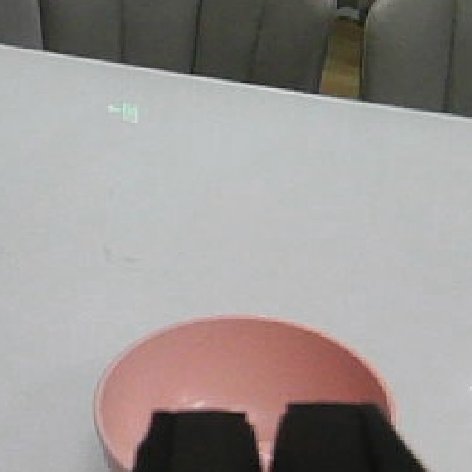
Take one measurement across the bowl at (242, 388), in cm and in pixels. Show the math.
Actual size: about 13.6 cm
Edge pixels: (93, 401), (387, 390)
Apparent size = sqrt((387 - 93)^2 + (401 - 390)^2) = 294 px
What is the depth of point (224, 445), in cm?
10.4
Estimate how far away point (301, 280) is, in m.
0.611
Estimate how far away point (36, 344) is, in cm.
52.5
